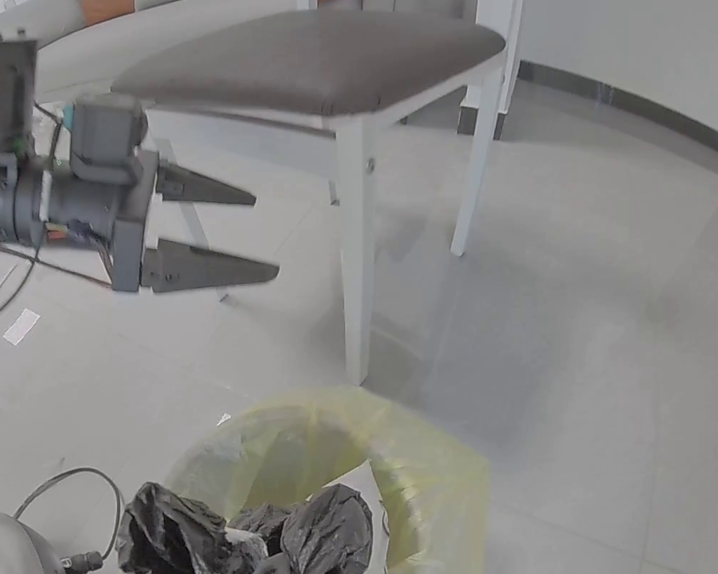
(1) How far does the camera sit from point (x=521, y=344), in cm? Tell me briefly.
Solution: From the viewpoint of this photo, point (x=521, y=344) is 57.4 cm away.
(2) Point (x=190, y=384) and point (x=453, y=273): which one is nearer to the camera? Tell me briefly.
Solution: Of point (x=453, y=273) and point (x=190, y=384), the one nearer the lens is point (x=190, y=384).
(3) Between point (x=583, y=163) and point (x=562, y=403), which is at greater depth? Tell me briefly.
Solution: Of point (x=583, y=163) and point (x=562, y=403), the one with the larger depth is point (x=583, y=163).
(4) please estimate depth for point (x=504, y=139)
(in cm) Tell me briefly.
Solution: The camera sees point (x=504, y=139) at a depth of 98.7 cm.
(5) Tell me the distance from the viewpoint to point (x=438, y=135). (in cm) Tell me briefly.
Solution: The z-distance from the camera to point (x=438, y=135) is 100.2 cm.
